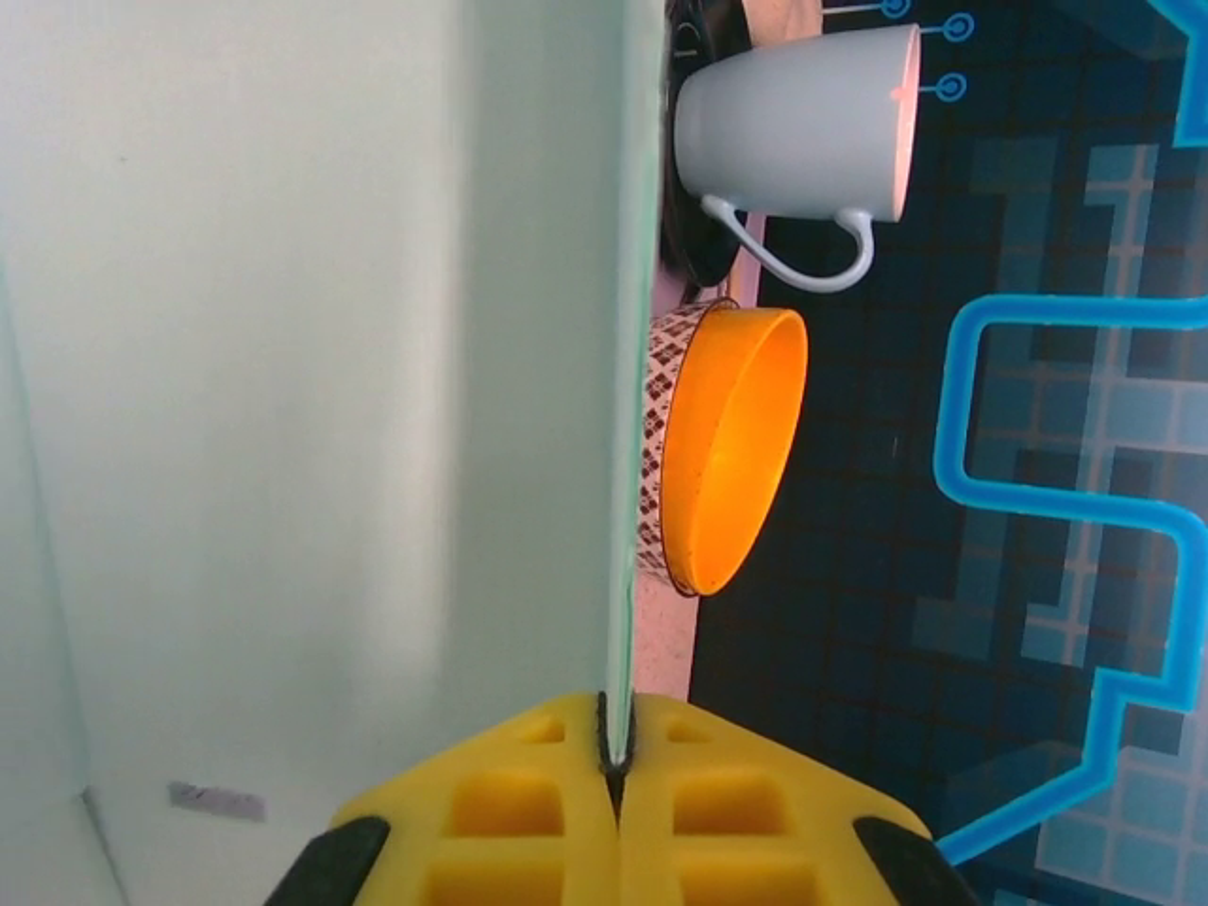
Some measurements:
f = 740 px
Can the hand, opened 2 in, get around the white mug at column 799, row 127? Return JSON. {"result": false}
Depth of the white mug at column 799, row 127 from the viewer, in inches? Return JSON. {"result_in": 12.7}
